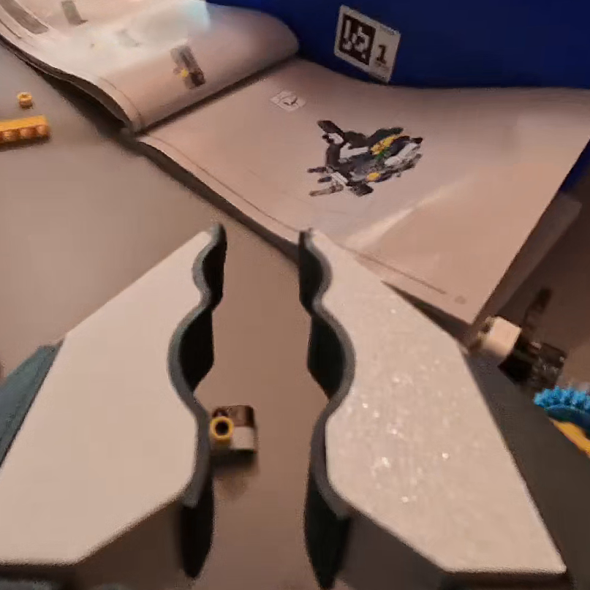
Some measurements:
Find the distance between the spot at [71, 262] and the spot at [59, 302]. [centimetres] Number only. 2.1
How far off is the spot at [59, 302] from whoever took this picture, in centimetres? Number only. 22.8
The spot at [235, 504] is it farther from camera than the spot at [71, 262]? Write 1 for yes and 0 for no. 0
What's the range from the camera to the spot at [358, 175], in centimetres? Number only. 27.7
